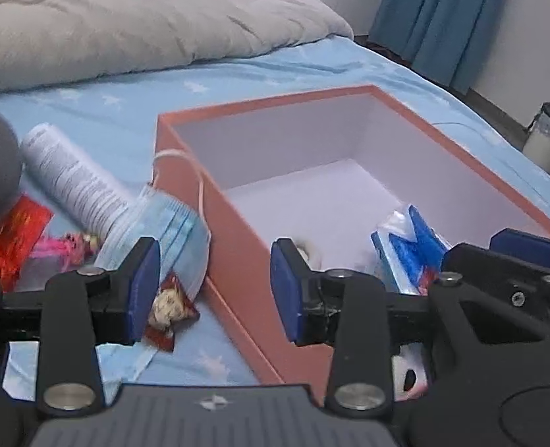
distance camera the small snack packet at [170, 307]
0.406 meters
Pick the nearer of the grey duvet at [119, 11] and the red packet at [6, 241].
the red packet
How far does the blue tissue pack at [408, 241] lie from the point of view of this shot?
0.506 meters
